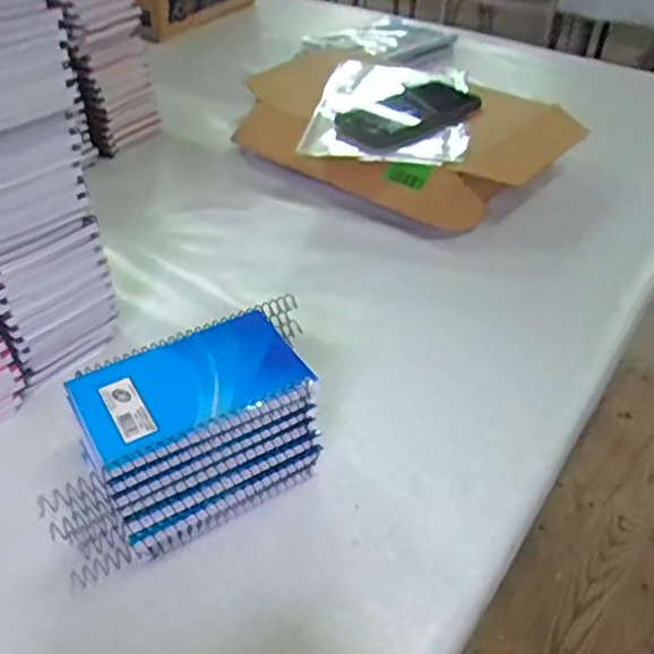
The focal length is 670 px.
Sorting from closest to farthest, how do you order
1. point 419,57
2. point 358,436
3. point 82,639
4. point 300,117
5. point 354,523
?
point 82,639
point 354,523
point 358,436
point 300,117
point 419,57

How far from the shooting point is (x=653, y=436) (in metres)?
1.275

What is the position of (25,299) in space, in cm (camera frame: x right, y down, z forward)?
(-21.5, -2.0, 47.6)

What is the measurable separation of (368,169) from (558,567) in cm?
73.6

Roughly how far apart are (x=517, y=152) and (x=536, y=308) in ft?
1.121

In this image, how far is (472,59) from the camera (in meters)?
1.175

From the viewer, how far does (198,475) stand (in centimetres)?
38.9

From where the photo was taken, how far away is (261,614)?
376 mm

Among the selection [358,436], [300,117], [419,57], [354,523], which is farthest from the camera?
[419,57]

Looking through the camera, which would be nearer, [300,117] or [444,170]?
[444,170]

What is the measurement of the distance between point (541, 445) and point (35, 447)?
1.219 ft

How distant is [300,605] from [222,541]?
62mm

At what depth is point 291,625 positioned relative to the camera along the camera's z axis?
373 millimetres

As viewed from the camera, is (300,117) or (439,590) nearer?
(439,590)

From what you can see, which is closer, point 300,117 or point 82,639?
point 82,639

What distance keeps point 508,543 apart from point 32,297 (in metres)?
0.368

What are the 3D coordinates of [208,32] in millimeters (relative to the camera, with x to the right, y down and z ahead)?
(-201, -501, 1133)

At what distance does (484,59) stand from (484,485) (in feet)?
3.136

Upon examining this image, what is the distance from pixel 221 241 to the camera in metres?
0.679

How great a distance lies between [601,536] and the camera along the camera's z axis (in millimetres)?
1132

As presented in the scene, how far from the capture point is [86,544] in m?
0.369

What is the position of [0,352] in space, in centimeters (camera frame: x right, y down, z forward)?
(-23.4, 1.8, 47.8)

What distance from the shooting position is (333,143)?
2.336ft
